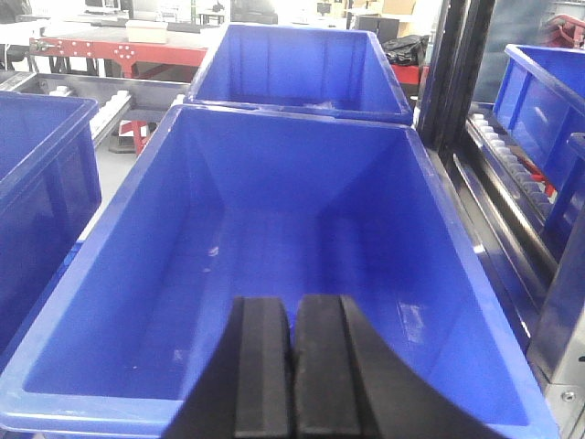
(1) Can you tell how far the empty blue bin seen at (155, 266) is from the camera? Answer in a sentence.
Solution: I'd say 55.6 cm.
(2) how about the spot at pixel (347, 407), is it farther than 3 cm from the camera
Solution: Yes
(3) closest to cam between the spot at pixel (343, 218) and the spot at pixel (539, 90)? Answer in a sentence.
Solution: The closer one is the spot at pixel (343, 218).
